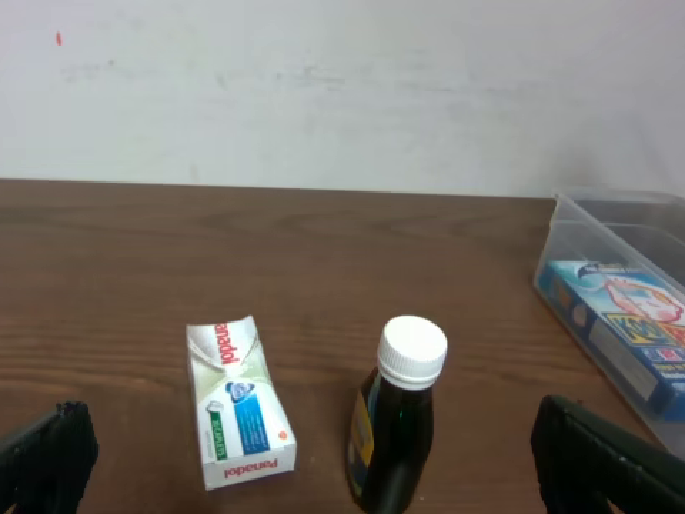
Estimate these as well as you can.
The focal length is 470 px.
With the bottle as the reference, the Kool Fever box seen at (658, 331) lies to the right in the picture.
The sideways direction that takes the gripper toward the Panadol box seen at (239, 404) is left.
The way the bottle must go, vertically in the frame, to land at the Kool Fever box seen at (658, 331) is up.
